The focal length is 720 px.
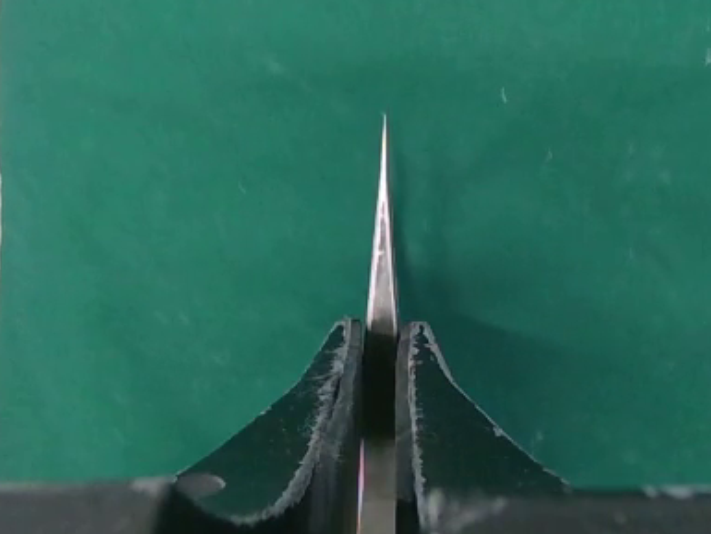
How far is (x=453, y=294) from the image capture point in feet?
0.521

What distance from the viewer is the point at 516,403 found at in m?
0.158

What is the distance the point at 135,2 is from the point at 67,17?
0.020 metres

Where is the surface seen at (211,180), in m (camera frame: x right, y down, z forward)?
(-0.034, -0.021, 0.175)

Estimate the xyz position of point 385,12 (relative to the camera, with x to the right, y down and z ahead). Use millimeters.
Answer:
(6, -55, 153)

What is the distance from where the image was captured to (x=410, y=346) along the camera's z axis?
0.415ft

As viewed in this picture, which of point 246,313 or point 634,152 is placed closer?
point 634,152

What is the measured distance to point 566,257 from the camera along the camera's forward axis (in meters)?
0.149

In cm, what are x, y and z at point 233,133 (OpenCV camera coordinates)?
(-2.8, -3.1, 17.1)

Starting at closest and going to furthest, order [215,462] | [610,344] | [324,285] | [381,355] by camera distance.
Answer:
1. [215,462]
2. [381,355]
3. [610,344]
4. [324,285]

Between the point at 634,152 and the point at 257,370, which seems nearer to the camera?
the point at 634,152

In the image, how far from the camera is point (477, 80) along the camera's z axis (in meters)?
0.149

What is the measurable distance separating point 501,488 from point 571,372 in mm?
86

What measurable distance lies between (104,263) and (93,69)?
4.9 centimetres

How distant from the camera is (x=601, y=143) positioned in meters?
0.142

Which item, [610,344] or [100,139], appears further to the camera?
[100,139]

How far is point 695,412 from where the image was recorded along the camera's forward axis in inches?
5.70

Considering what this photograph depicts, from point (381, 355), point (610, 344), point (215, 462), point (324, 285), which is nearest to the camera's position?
point (215, 462)

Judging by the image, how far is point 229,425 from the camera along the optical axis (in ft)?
0.609

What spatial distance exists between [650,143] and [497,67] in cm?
3.5

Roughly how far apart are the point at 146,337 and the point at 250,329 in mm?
30

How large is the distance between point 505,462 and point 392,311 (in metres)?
0.078

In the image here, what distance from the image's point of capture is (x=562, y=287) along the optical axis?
0.492ft
